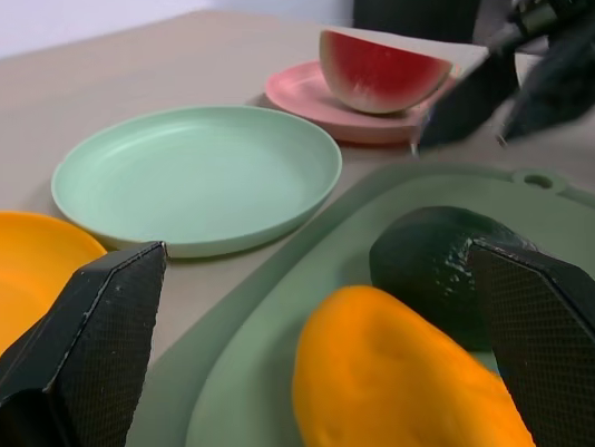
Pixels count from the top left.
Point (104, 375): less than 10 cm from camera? yep
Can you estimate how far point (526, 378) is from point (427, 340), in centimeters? Roughly 4.9 cm.
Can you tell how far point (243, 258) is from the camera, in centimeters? It's roughly 23.6 cm from the lens.
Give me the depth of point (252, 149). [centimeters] I'd say 33.7 cm.
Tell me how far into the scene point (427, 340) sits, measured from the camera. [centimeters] It's 12.9 cm away.
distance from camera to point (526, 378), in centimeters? The depth is 8.0 cm.
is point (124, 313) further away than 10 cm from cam nope
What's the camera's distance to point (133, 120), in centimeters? I'd say 35.2 cm.
